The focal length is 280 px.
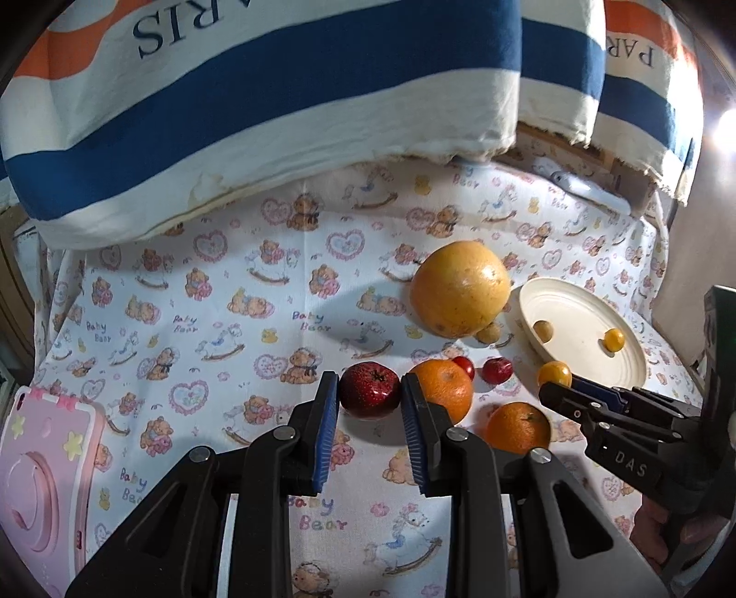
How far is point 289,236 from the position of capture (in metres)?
0.25

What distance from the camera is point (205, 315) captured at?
253mm

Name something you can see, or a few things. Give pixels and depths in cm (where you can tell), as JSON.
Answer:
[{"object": "plate", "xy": [584, 295], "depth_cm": 30.8}, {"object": "pink case", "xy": [42, 483]}, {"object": "dark red round fruit", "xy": [369, 390], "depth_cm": 11.0}, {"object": "striped cloth", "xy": [230, 115], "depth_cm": 13.1}]

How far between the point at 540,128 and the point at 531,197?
0.09 metres

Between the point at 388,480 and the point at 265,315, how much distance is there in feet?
0.61

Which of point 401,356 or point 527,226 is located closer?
point 401,356

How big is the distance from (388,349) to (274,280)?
0.423ft

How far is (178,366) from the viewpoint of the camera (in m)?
0.20

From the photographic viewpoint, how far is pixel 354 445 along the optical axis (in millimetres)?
173

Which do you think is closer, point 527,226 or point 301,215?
point 301,215

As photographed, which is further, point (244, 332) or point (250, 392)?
point (244, 332)

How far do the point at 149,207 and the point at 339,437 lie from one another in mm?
207

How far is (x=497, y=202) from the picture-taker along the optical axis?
0.25 meters

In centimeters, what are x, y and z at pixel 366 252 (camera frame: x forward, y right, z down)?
(27.3, 0.0, -5.3)

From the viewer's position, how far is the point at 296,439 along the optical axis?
75mm

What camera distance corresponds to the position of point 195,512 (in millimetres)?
43

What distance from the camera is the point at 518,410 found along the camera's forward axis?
0.16 m

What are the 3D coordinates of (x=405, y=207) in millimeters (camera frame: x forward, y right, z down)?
(244, 36, -90)
